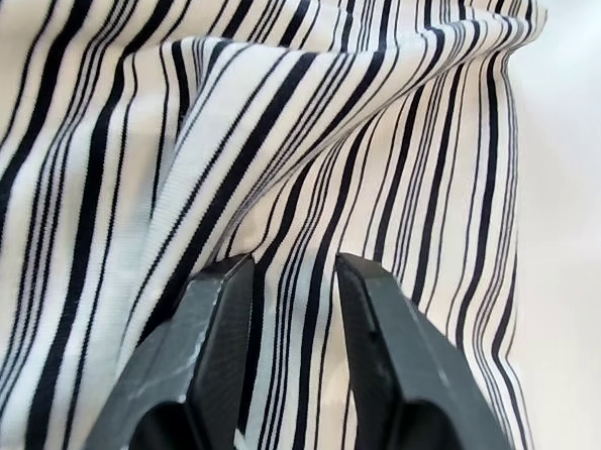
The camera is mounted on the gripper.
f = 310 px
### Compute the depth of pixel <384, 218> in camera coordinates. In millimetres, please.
123 mm

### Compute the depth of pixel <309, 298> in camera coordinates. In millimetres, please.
106 mm

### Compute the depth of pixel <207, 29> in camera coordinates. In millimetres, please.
104 mm

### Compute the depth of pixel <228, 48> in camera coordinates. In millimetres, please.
92 mm

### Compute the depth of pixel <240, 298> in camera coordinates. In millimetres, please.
81 mm

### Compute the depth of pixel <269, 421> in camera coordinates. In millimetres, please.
92 mm

